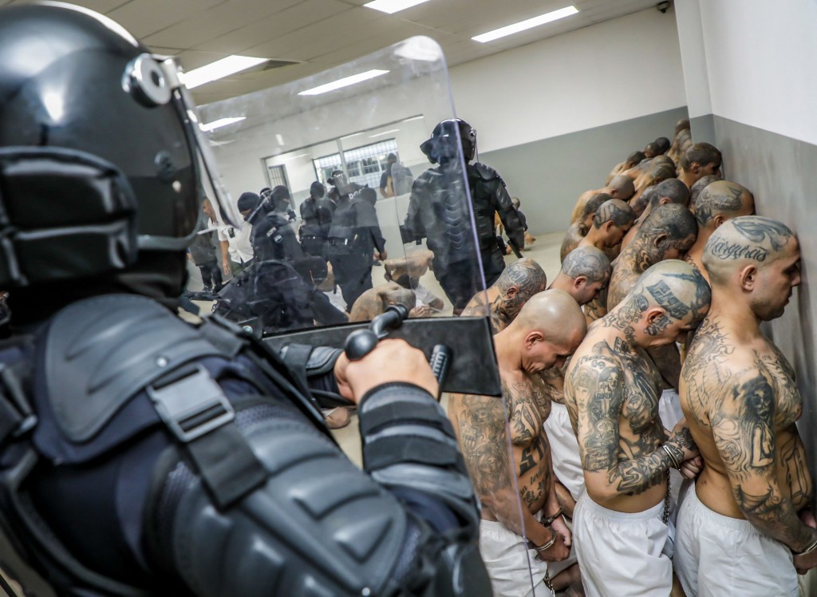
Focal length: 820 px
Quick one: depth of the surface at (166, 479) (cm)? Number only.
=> 251
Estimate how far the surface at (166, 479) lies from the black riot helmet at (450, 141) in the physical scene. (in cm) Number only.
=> 209
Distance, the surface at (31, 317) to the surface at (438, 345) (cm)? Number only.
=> 160
